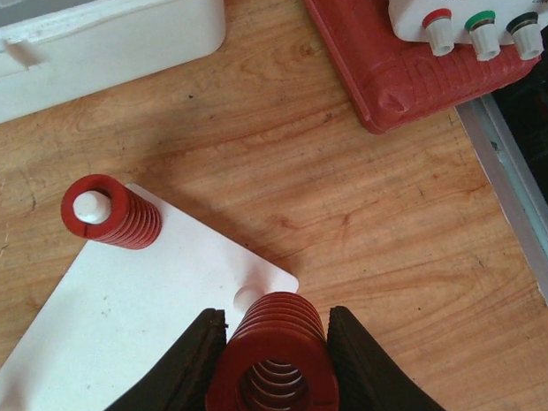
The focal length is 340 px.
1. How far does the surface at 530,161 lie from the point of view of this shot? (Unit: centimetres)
24.9 cm
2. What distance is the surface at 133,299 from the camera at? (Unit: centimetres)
19.4 cm
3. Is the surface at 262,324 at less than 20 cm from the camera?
yep
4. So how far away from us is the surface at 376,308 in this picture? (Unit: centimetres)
21.1 cm
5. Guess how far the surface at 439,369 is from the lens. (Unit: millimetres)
205 mm
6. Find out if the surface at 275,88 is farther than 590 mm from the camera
nope
